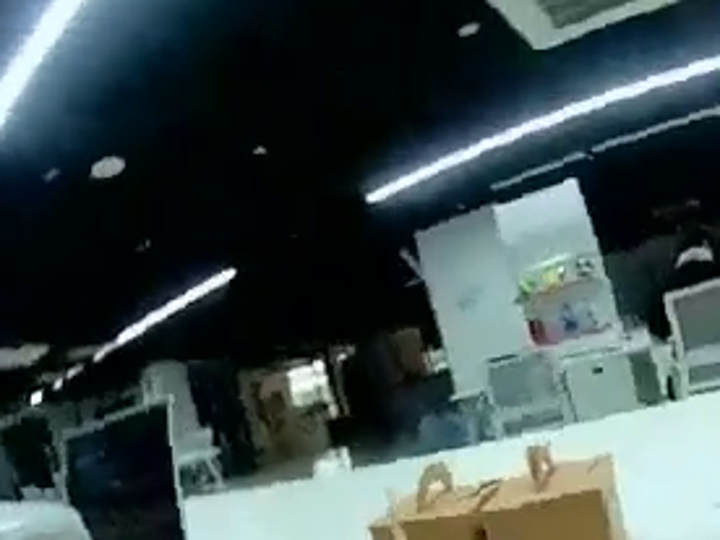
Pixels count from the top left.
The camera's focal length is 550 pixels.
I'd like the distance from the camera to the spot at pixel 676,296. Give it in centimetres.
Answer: About 229.3 cm from the camera.
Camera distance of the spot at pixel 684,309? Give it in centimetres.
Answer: I'd say 227.5 cm.
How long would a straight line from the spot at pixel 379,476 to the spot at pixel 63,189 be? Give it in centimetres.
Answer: That's roughly 287.6 cm.
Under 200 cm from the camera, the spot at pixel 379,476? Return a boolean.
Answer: true
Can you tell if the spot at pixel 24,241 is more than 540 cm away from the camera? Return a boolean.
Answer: false
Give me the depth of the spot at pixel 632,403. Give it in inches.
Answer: The camera is 110.8 in from the spot at pixel 632,403.
